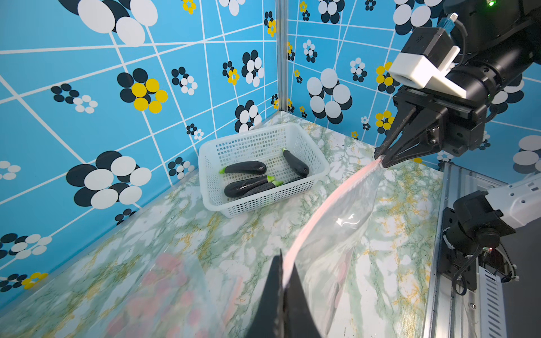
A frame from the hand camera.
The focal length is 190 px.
nearer of the point at (173, 11) and the point at (214, 117)	the point at (173, 11)
Distance (the point at (173, 11), the point at (214, 117))	305 mm
depth of the point at (263, 299)	67 mm
the point at (418, 135) vs the point at (201, 121) farther	the point at (201, 121)
nearest pick (the point at (175, 279), the point at (377, 40))	the point at (175, 279)
direct distance the point at (377, 40)–the point at (418, 135)	573 mm
